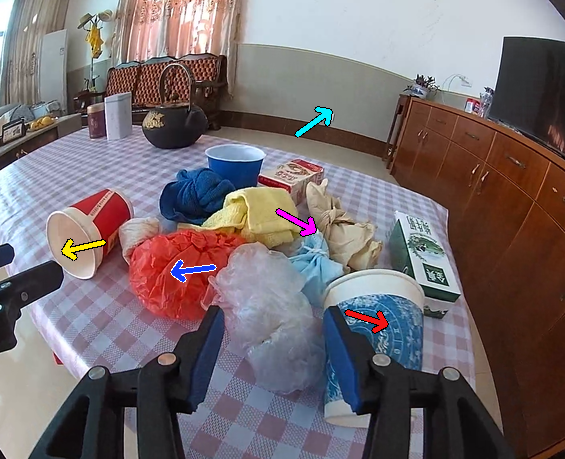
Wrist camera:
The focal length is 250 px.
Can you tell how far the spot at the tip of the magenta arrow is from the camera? 22.6 centimeters.
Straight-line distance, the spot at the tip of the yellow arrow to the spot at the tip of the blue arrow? 13.4 centimeters.
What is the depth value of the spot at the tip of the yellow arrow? 16.6 centimeters.
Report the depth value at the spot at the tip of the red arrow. 11.7 centimeters.
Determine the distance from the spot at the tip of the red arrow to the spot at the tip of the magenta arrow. 12.3 centimeters.
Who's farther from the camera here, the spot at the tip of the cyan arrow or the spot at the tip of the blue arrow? The spot at the tip of the cyan arrow.
